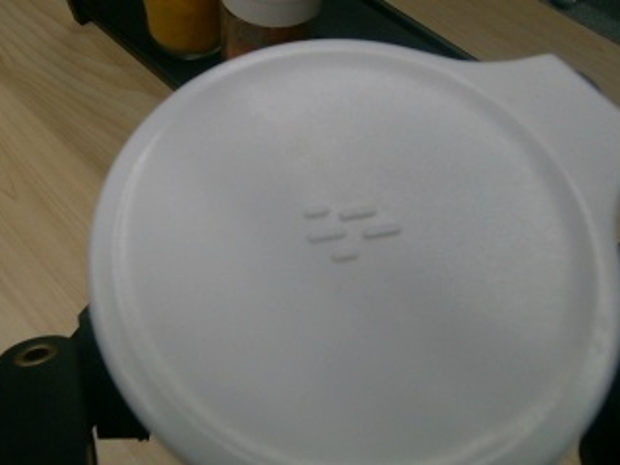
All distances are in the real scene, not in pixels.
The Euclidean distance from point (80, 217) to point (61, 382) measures 23.8 cm.
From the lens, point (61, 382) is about 6.3 cm away.
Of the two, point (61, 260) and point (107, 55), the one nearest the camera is point (61, 260).
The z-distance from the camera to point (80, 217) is 26.9 cm.
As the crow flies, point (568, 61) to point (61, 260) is 45.3 cm.
